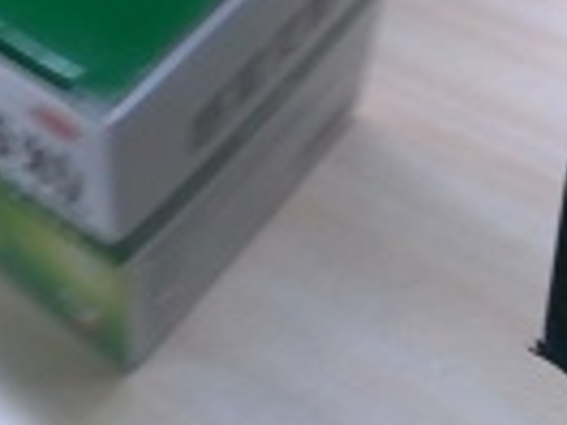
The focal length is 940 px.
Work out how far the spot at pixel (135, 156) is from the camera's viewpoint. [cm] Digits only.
11.6
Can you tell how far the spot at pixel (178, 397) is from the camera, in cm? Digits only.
16.3
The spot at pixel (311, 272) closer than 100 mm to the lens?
no
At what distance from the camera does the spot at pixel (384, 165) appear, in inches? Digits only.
7.5
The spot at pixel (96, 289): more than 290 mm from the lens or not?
no
